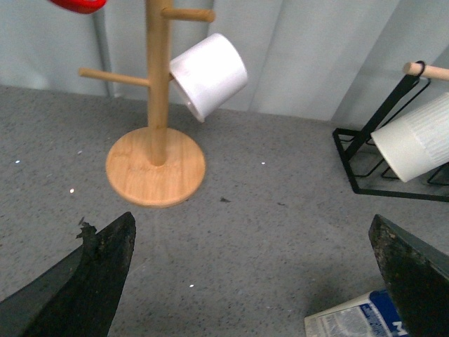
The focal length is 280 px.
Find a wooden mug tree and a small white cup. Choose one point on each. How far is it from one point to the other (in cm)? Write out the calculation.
Wooden mug tree: pixel (155, 164), depth ≈ 36.9 cm
Small white cup: pixel (209, 73), depth ≈ 27.4 cm
Difference in the image plane ≈ 11.5 cm
Depth difference = 36.9 - 27.4 = 9.5 cm
Straight-line distance = sqrt(difference in the image plane^2 + depth difference^2) = sqrt(11.5^2 + 9.5^2) = 14.9 cm
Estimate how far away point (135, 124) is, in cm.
42.6
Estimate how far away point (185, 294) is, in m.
0.293
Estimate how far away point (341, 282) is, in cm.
33.6
